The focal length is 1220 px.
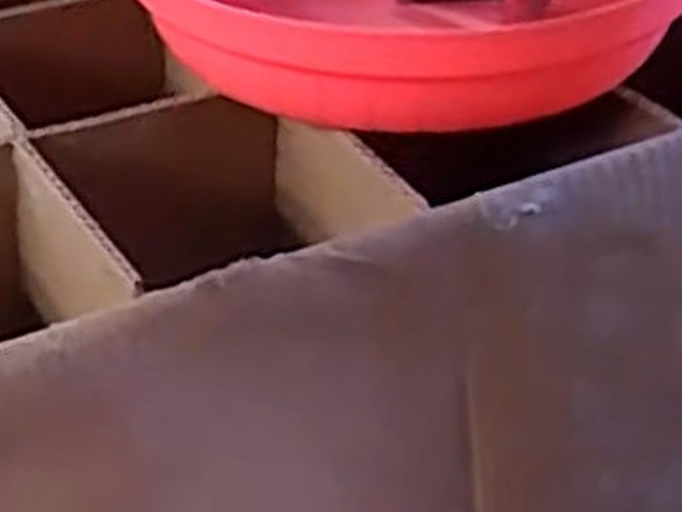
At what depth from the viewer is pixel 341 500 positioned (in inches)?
16.50

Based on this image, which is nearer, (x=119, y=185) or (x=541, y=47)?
(x=541, y=47)

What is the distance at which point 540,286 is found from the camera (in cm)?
42.4

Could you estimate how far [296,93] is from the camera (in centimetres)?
44.5

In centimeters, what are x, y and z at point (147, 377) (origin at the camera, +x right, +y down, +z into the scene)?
(-5.8, 3.6, 36.4)

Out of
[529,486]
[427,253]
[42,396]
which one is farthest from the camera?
[529,486]

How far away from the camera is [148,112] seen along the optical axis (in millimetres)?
476

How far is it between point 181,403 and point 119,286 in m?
0.05

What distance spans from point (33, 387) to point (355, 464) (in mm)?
122

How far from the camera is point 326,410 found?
0.41 m

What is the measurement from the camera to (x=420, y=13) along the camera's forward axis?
0.54 m

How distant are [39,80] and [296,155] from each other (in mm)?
160

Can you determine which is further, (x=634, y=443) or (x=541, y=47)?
(x=634, y=443)

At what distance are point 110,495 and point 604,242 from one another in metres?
0.19

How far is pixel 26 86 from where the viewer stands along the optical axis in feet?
1.96

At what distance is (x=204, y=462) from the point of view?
38.2 centimetres

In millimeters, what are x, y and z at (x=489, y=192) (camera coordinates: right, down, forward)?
(48, -21, 411)

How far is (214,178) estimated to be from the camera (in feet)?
1.65

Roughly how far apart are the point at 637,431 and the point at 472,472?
0.232 feet

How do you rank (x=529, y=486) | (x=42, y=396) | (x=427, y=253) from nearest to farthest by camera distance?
(x=42, y=396)
(x=427, y=253)
(x=529, y=486)

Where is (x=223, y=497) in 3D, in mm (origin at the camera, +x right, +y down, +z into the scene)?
(-38, 78, 392)

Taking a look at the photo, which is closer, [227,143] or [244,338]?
[244,338]

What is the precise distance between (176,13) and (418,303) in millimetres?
145
